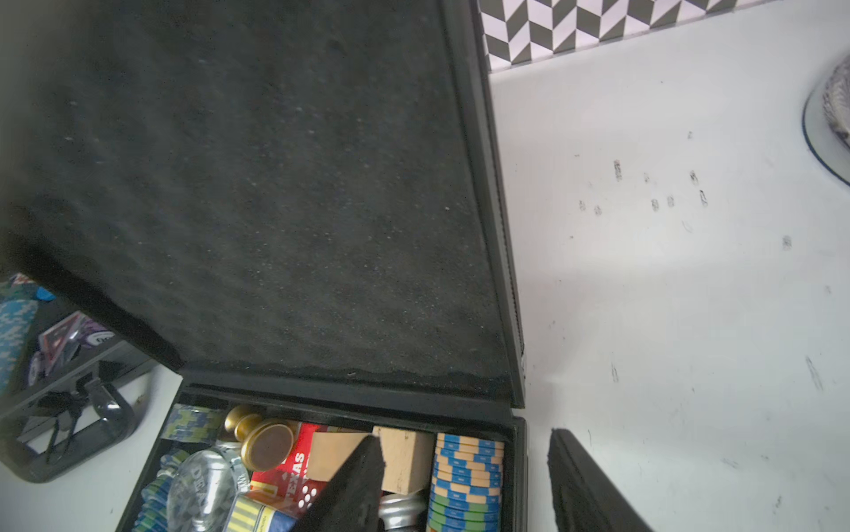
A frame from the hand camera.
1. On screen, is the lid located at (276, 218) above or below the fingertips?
In the picture, the lid located at (276, 218) is above the fingertips.
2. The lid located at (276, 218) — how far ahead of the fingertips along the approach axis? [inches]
Roughly 1.8 in ahead of the tips.
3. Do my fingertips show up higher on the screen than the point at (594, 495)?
Yes.
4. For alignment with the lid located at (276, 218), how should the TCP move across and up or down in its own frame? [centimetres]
It's 6.2 cm to the left and 5.6 cm up.
